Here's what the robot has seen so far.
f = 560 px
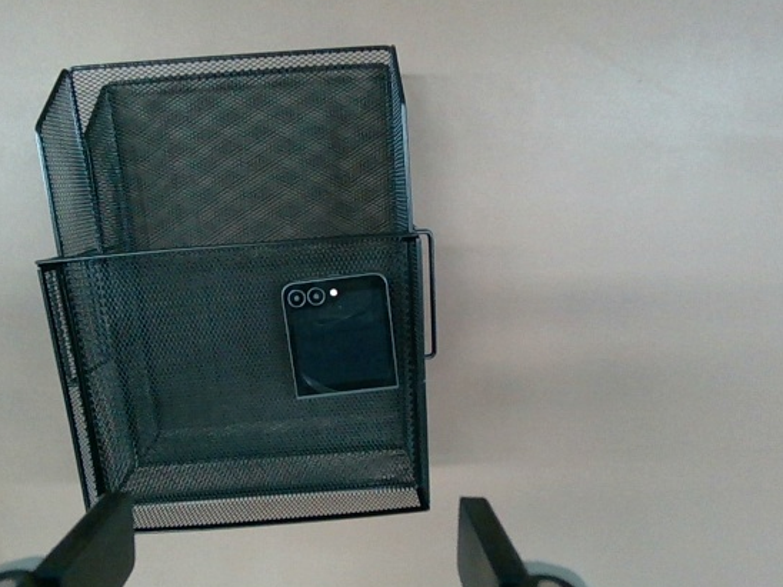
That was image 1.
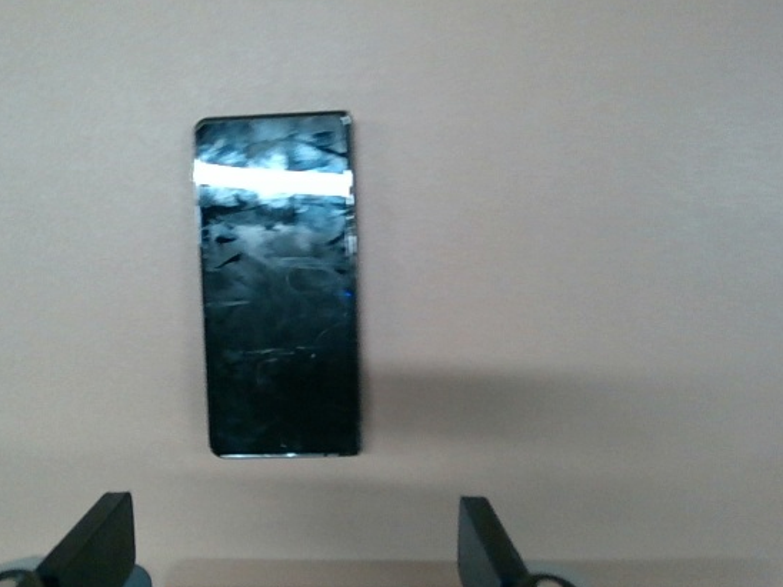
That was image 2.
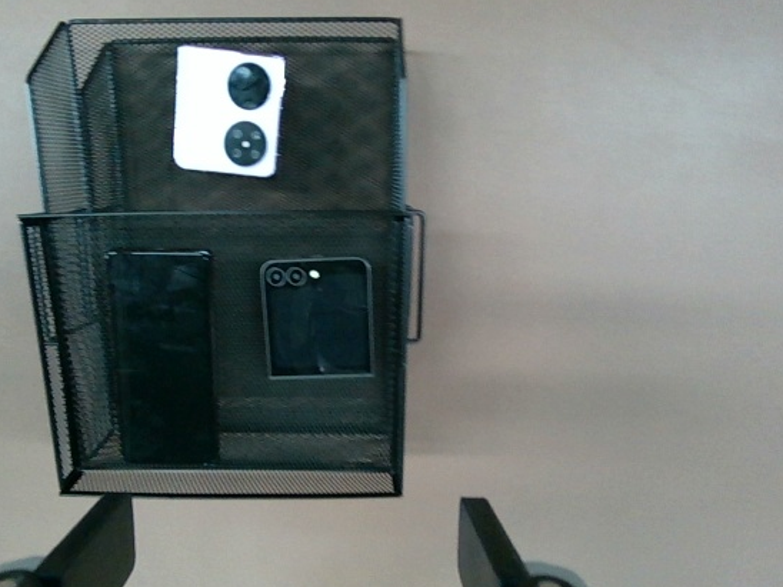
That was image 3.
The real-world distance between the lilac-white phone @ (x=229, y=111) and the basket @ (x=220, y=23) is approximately 10.5 centimeters.
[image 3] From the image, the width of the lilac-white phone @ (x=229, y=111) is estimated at 7.5 centimeters.
